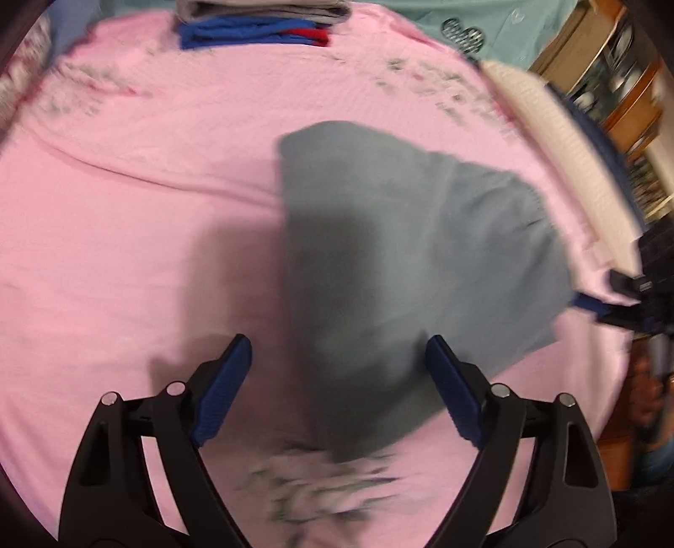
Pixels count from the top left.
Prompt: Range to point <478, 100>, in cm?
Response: Maybe 35.6 cm.

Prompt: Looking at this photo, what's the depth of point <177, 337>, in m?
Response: I'd estimate 0.091 m.

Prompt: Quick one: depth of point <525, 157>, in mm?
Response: 334 mm or so.

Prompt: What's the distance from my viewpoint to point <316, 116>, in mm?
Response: 184 mm or so.

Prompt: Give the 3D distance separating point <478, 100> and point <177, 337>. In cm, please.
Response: Around 54.6 cm.

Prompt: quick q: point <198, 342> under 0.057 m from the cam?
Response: No

